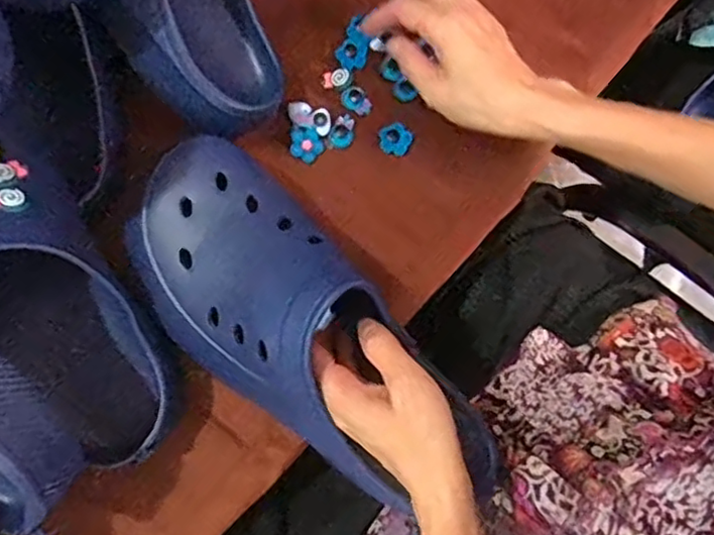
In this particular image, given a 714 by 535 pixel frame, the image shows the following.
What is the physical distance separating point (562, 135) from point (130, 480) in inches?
14.63

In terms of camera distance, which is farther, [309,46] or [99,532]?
[309,46]

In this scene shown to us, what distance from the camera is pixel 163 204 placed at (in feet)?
1.398

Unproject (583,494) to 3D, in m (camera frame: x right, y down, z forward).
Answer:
(0.150, 0.150, 0.433)

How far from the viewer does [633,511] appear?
0.355 meters

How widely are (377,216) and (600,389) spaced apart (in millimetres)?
211

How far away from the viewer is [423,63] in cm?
45.9

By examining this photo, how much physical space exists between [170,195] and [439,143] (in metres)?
0.211

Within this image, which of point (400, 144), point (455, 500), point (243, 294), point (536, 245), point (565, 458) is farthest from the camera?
point (536, 245)

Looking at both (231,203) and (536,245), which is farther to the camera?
(536,245)

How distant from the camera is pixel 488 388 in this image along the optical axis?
0.539m

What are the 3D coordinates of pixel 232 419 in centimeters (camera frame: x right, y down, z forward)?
(-8.9, 10.8, 46.5)

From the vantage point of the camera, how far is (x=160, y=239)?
1.385 ft

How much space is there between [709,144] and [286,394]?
30.2cm

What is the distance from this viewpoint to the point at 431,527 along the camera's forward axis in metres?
0.366

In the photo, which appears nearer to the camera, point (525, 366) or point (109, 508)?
point (109, 508)

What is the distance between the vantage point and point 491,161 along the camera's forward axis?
0.514 m

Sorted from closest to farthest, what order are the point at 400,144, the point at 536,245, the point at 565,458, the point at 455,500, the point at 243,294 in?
the point at 455,500 < the point at 243,294 < the point at 565,458 < the point at 400,144 < the point at 536,245

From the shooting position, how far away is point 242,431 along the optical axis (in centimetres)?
46.7

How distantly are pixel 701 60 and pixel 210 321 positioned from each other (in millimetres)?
664

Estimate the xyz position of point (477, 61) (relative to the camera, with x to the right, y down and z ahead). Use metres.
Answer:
(0.078, -0.134, 0.422)

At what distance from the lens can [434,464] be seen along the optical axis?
366mm

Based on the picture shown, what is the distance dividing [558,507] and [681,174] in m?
0.231
